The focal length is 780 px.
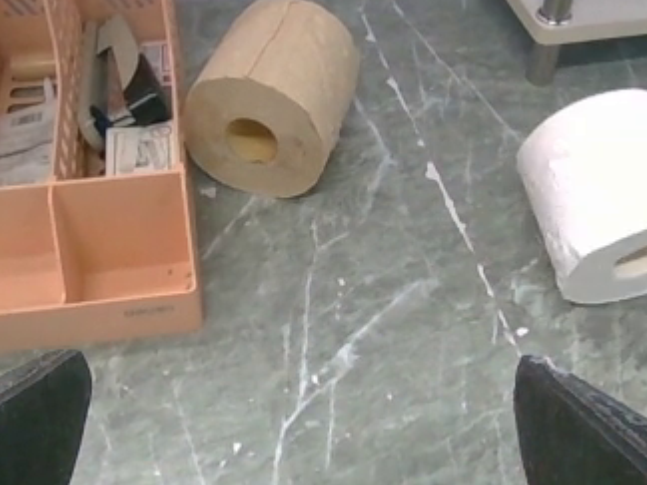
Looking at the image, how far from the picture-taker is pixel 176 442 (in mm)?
469

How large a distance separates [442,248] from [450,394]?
12.4 centimetres

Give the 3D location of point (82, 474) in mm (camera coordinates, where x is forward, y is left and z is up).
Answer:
(454, 141, -136)

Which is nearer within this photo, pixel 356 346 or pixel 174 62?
pixel 356 346

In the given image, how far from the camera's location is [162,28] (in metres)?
0.708

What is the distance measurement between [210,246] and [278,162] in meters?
0.079

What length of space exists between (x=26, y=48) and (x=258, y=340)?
1.209 feet

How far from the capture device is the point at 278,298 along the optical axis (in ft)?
1.783

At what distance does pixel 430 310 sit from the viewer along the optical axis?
0.538 m

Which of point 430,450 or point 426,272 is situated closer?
point 430,450

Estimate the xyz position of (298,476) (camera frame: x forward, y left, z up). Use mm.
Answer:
(455, 15, -138)

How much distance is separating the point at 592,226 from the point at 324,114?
20.0 cm

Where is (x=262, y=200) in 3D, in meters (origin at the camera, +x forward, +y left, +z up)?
(0.609, 0.047, 0.032)

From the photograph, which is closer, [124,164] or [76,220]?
[76,220]

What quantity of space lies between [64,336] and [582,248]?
33.1 cm

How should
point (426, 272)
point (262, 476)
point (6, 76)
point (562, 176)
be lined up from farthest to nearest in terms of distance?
1. point (6, 76)
2. point (426, 272)
3. point (562, 176)
4. point (262, 476)

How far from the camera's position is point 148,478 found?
454 mm

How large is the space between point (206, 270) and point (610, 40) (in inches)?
18.27

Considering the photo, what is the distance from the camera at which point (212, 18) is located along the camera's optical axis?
0.779m

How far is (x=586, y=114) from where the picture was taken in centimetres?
49.7

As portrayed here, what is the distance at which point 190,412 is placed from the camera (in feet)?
1.584

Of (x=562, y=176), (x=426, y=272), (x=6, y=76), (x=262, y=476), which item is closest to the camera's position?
(x=262, y=476)

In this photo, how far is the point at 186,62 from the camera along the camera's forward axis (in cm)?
72.6
